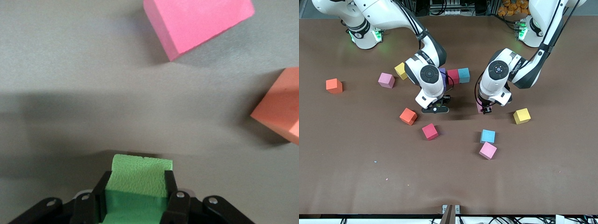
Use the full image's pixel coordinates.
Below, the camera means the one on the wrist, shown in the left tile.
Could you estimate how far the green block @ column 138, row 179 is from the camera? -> 13.6 cm.
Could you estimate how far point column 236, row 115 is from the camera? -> 19.8 cm.
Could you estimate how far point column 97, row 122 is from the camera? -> 20.1 cm.
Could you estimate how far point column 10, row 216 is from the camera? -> 22.5 cm.
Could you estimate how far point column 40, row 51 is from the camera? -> 18.7 cm.
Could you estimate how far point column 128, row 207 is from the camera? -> 12.5 cm.
